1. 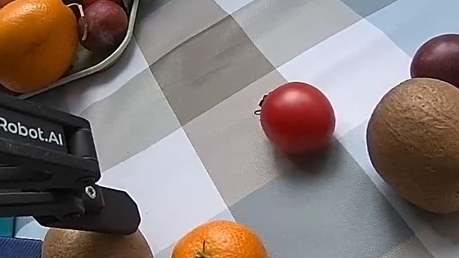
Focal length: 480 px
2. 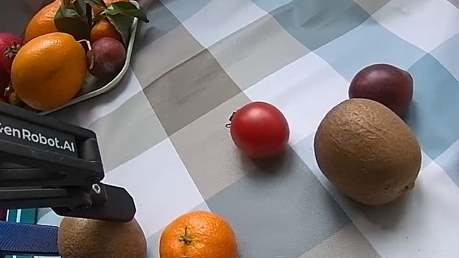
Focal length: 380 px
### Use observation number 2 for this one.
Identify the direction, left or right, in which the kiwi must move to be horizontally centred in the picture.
left

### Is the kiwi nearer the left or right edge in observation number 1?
right

